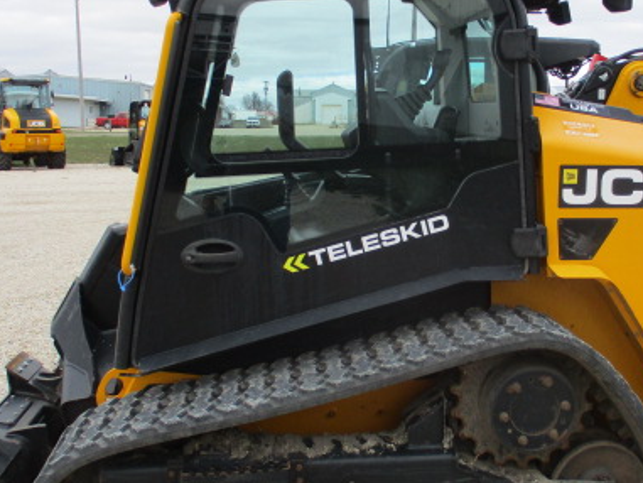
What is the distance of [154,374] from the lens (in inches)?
126

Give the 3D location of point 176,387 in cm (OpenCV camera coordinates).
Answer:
(-51, 52, 310)

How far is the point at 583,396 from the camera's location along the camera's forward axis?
3044 mm

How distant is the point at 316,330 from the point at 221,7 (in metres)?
1.17

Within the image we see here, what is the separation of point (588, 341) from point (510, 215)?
674 millimetres

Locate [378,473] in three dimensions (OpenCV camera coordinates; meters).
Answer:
(0.20, 0.82, 3.03)

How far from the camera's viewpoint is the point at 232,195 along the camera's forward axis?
9.96 feet

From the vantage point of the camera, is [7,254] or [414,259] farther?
[7,254]

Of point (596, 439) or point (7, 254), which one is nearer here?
point (596, 439)

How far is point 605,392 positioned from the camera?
304 cm

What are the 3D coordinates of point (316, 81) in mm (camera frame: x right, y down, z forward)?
(-16, -559, 3021)

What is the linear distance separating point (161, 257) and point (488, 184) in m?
1.17

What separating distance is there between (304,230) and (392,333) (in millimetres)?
493

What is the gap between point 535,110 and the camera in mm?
3134

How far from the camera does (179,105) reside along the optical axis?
2.95 meters

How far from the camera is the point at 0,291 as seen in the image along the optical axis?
796 centimetres

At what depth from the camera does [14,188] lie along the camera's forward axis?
59.3 ft

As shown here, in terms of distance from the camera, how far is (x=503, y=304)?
3.21 metres

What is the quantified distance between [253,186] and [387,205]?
0.47 meters

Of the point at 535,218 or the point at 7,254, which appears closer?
the point at 535,218

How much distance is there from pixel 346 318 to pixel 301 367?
0.26m
